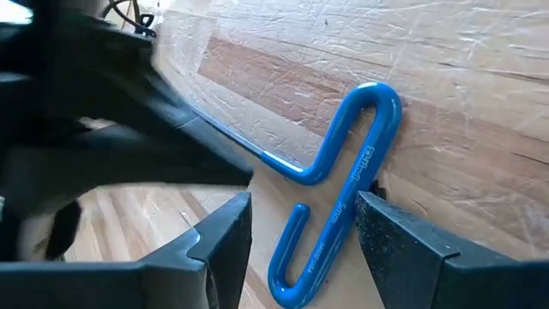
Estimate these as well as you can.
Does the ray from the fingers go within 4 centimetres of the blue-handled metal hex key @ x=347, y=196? Yes
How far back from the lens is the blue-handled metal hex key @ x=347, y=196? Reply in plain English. The blue-handled metal hex key @ x=347, y=196 is at a depth of 11.3 centimetres.
